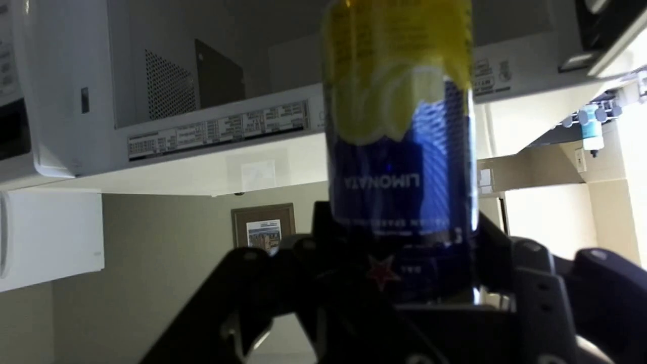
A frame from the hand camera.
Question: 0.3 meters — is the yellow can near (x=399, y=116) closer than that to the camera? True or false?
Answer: True.

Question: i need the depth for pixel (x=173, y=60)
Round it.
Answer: 0.42 meters from the camera.

